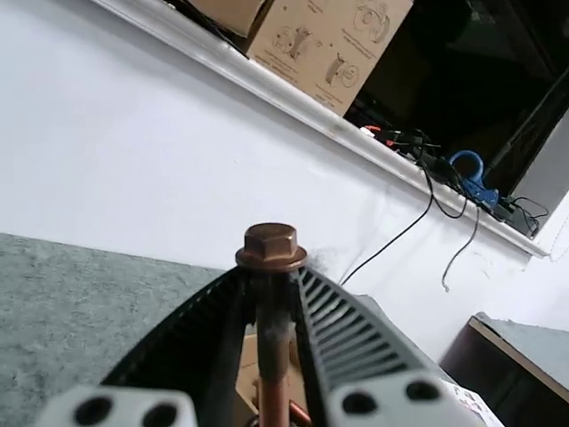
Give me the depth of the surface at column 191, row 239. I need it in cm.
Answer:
Depth: 52.2 cm.
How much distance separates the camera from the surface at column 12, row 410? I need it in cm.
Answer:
Around 24.1 cm.
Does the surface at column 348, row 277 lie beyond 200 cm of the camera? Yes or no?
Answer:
No.
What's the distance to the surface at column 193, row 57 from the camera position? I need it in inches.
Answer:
Its depth is about 16.1 in.
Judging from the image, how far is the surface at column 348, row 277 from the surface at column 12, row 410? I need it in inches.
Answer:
Somewhere around 22.7 in.
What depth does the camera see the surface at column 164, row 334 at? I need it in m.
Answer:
About 0.096 m from the camera.
